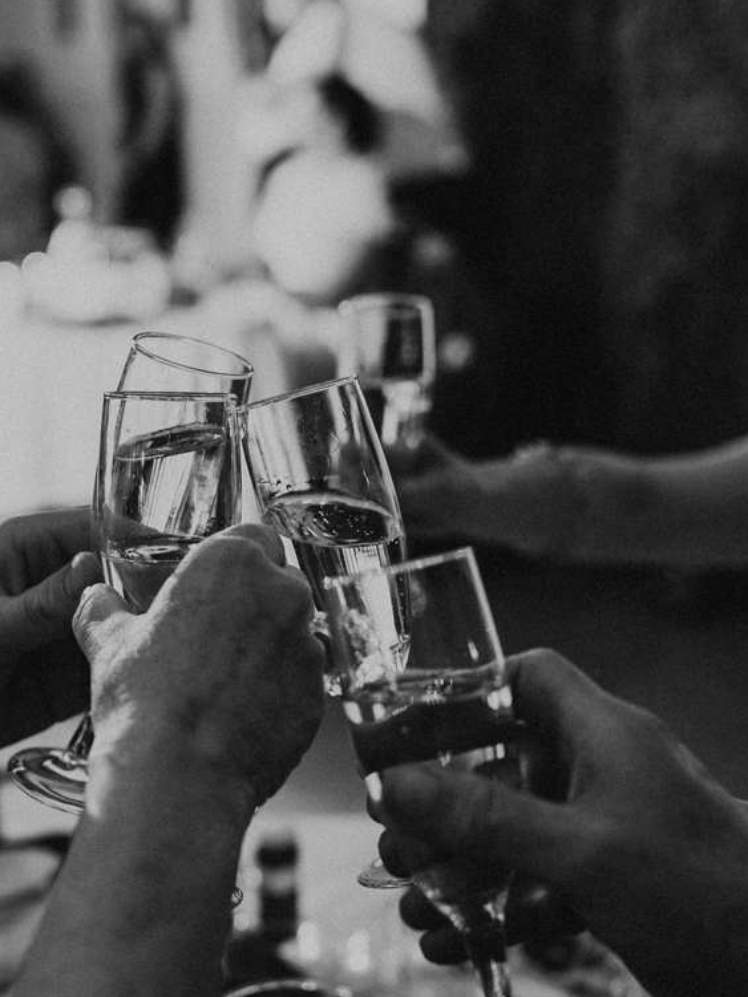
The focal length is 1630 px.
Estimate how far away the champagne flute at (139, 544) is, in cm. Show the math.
Opposite edges: (189, 391), (80, 809)
True size ≈ 26.7 cm
Size in the image = sqrt((189 - 80)^2 + (809 - 391)^2) = 432 px
Distance = focal length * true size / size in the image = 1630 * 26.7 / 432 = 100.7 cm
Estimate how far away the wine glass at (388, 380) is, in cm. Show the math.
Opposite edges: (391, 293), (398, 471)
True size ≈ 17.5 cm
Size in the image = sqrt((398 - 391)^2 + (471 - 293)^2) = 178 px
Distance = focal length * true size / size in the image = 1630 * 17.5 / 178 = 160.3 cm
